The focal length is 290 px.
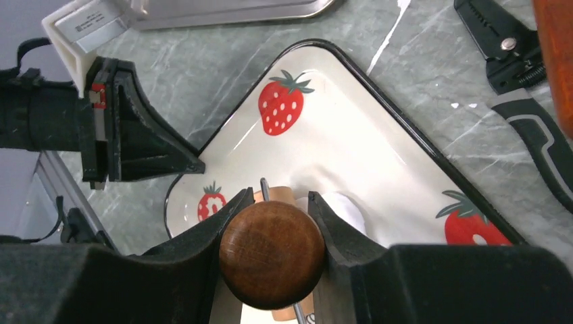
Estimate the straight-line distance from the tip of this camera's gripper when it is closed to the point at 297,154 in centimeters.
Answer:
11.6

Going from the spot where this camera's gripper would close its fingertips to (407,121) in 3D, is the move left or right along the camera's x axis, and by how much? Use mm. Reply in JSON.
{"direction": "right", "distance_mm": 86}

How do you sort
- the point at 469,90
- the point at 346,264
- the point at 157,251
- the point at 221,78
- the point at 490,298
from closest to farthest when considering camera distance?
the point at 490,298
the point at 346,264
the point at 157,251
the point at 469,90
the point at 221,78

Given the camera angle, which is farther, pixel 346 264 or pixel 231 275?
pixel 231 275

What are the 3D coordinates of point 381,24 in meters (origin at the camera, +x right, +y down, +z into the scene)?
(0.071, -0.108, 0.232)

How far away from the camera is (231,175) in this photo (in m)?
0.30

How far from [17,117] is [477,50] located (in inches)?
13.09

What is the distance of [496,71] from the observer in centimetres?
18.3

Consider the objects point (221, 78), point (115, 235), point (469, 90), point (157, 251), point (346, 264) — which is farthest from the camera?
point (115, 235)

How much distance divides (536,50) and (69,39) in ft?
0.96

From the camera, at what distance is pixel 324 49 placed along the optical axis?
0.24 metres

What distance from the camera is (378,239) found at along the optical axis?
8.63 inches

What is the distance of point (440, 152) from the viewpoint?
8.00 inches

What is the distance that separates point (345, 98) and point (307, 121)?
40mm

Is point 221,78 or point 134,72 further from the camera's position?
point 221,78

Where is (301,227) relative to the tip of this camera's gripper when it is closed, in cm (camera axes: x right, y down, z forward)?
(0.8, 0.0, -6.8)

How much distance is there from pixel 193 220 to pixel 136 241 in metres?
0.12

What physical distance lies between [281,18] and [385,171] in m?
0.17

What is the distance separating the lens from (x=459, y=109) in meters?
0.20

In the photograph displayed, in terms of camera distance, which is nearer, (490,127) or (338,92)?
(490,127)

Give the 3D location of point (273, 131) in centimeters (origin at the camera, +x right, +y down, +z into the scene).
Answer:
(-1.7, -2.8, 27.7)

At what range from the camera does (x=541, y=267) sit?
3.2 cm

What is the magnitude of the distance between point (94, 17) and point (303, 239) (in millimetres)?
205

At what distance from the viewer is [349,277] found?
4.7cm

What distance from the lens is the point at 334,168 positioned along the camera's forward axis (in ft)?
0.80

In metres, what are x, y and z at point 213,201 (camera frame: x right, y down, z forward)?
(-0.083, 0.044, 0.313)

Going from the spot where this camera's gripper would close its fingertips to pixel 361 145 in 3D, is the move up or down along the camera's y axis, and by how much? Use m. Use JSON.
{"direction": "up", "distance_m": 0.031}
